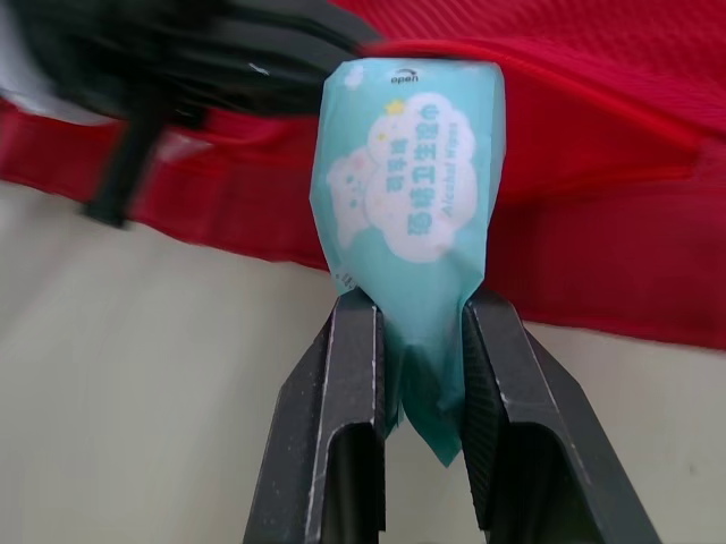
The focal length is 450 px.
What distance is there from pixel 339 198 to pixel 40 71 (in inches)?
4.23

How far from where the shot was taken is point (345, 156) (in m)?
0.091

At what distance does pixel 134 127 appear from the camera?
5.42 inches

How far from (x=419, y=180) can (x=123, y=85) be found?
10.7cm

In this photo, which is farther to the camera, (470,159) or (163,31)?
(163,31)

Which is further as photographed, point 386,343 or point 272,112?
point 272,112

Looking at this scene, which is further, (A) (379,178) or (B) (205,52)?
(B) (205,52)

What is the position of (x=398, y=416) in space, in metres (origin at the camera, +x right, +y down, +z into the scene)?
(0.006, 0.026, 0.080)

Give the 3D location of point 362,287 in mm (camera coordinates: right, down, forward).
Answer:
(0, 3, 82)

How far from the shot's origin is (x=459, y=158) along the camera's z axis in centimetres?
8.5

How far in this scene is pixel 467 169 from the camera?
85mm

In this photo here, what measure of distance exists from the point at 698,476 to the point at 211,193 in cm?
20.4

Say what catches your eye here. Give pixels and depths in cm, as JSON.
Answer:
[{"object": "teal wipes packet", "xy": [408, 169], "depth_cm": 8.5}]

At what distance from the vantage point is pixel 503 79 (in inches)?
3.89

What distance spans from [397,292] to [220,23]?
0.091 metres

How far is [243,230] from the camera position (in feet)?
0.634

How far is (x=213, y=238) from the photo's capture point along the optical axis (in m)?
0.197

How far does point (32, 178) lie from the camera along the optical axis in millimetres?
249
